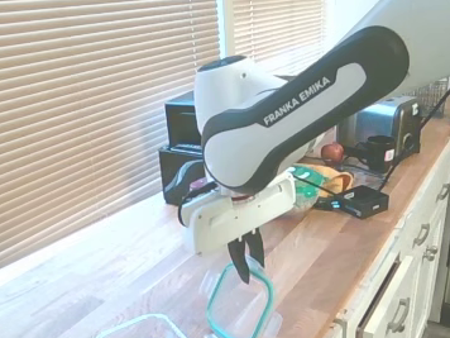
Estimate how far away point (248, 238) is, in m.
0.779
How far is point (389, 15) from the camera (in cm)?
43.5
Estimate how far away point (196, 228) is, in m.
0.694
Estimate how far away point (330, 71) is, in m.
0.457
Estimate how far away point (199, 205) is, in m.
0.691
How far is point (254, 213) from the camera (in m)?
0.753
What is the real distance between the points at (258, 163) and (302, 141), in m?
0.057
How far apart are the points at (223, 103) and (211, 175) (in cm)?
11.4
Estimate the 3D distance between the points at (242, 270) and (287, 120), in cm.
35.1
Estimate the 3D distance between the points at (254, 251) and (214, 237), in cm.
9.8
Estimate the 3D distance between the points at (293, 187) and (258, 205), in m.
0.069
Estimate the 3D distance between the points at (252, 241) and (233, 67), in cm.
27.4
